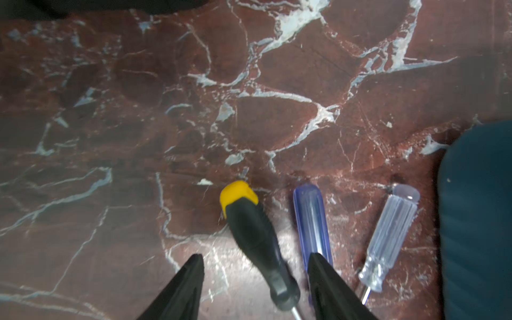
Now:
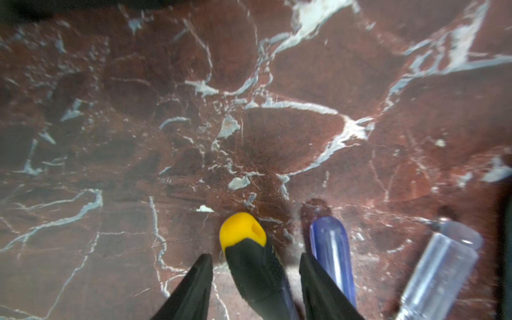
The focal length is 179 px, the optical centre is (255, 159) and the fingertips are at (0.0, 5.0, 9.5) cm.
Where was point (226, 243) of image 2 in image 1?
[226, 202]
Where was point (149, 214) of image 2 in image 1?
[155, 188]
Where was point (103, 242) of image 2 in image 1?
[111, 215]
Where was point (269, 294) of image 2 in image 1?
[262, 241]
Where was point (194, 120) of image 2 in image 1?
[196, 107]
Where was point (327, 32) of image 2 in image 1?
[302, 39]
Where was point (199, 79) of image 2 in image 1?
[200, 73]
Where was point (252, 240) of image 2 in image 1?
[247, 199]
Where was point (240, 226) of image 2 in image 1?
[237, 188]
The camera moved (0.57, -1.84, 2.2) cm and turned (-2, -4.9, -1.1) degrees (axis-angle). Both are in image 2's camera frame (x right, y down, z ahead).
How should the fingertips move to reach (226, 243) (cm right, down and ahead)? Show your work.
In image 1: (226, 202)
Lens distortion: small
With the camera's turn undone = (226, 202) rotated by (2, 4.9, 1.1) degrees = (241, 195)
Parallax in y = 195 - 243 = -48 px
Pixels from centre = 195 - 159 = 36 px
Depth = (focal length · move down - pixels from centre · move ahead) / parallax = (179 · (-1.84) - 36 · 2.2) / (-48) = (-329.36 - 79.2) / (-48) = -408.56 / (-48) = 8.5 cm
Right of the camera ≈ -1.4 cm
Down from the camera ≈ 3.7 cm
Offset = (right, down, depth) - fingertips = (-1.4, 3.7, 8.5) - (0.0, 5.0, 9.5) = (-1.4, -1.3, -1.0) cm
Between the fingers? maybe
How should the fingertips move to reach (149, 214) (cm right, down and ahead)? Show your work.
In image 1: (155, 188)
Lens distortion: small
With the camera's turn undone = (155, 188) rotated by (2, 4.9, 1.1) degrees = (174, 179)
Parallax in y = 179 - 214 = -35 px
Pixels from centre = 179 - 159 = 20 px
Depth = (focal length · move down - pixels from centre · move ahead) / parallax = (179 · (-1.84) - 20 · 2.2) / (-35) = (-329.36 - 44) / (-35) = -373.36 / (-35) = 10.7 cm
Right of the camera ≈ -6.3 cm
Down from the camera ≈ 3.1 cm
Offset = (right, down, depth) - fingertips = (-6.3, 3.1, 10.7) - (0.0, 5.0, 9.5) = (-6.3, -1.9, 1.2) cm
Between the fingers? no
